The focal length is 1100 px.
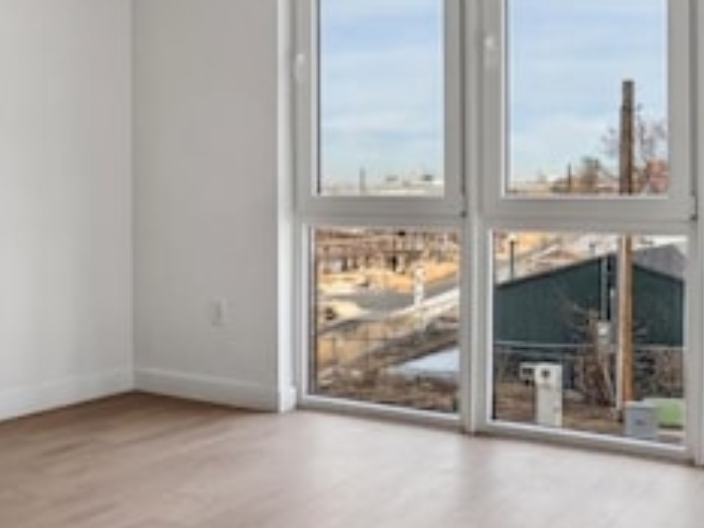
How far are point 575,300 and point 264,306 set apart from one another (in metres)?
1.46

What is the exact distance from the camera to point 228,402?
5.44 metres

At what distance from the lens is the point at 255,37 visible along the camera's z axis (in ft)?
17.4

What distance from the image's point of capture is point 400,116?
16.7ft

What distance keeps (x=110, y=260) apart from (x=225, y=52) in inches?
48.5

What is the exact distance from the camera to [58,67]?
5226 millimetres

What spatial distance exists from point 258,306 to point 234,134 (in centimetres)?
86

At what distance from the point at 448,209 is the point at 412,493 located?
1.51 metres

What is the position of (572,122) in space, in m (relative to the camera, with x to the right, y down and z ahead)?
(0.90, -0.60, 4.70)

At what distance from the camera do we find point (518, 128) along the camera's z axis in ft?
15.9

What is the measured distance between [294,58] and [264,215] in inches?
30.6

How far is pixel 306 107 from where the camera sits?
209 inches

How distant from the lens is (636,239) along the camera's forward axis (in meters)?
4.61

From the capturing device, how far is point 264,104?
5291mm

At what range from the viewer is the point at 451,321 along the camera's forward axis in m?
5.04

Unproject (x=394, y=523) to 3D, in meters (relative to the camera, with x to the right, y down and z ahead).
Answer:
(0.12, 0.82, 3.57)

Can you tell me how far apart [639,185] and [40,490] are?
2612mm

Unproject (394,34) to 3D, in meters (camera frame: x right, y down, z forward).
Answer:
(0.19, -1.07, 5.11)
